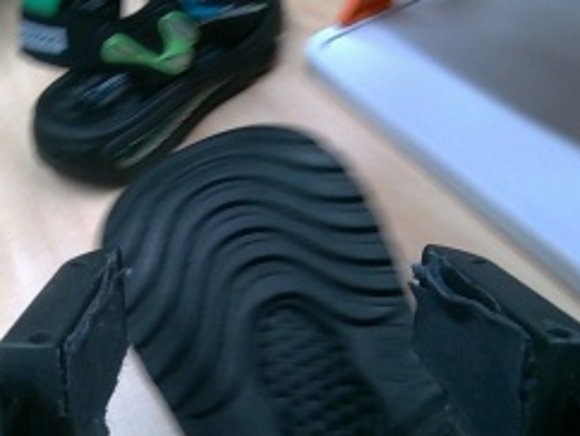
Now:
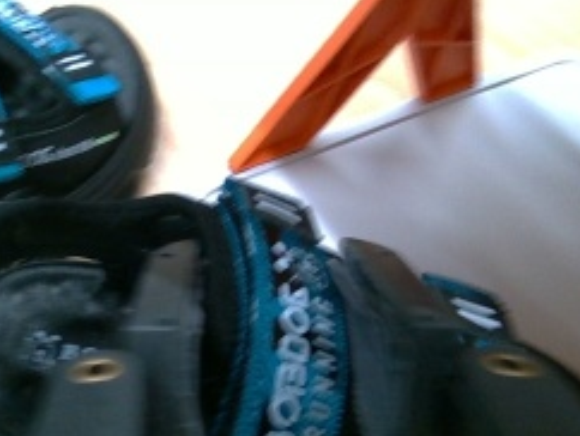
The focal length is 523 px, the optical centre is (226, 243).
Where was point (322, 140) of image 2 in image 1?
[399, 1]
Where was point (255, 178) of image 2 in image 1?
[359, 29]
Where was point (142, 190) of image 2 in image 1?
[281, 53]
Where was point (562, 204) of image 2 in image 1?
out of view
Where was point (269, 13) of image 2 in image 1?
out of view
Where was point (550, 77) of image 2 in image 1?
out of view
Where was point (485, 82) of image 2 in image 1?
out of view
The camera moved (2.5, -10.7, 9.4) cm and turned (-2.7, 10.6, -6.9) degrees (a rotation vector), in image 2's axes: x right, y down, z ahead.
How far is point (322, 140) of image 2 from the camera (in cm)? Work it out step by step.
In image 1: (399, 1)
Lens distortion: small
Corrected for the turn = (399, 1) rotated by (2.7, -10.6, 6.9) degrees = (328, -1)
Shift in y = -1 - 140 = -141 px
Pixels from centre = -1 - 243 = -244 px
Depth = (focal length * move down - pixels from centre * move ahead) / shift = (523 * (-10.7) - (-244) * 9.4) / (-141) = (-5596.1 - (-2293.6)) / (-141) = -3302.5 / (-141) = 23.4 cm
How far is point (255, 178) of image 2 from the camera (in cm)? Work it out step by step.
In image 1: (359, 29)
Lens distortion: small
Corrected for the turn = (359, 29) rotated by (2.7, -10.6, 6.9) degrees = (287, 19)
Shift in y = 19 - 178 = -159 px
Pixels from centre = 19 - 243 = -224 px
Depth = (focal length * move down - pixels from centre * move ahead) / shift = (523 * (-10.7) - (-224) * 9.4) / (-159) = (-5596.1 - (-2105.6)) / (-159) = -3490.5 / (-159) = 22.0 cm
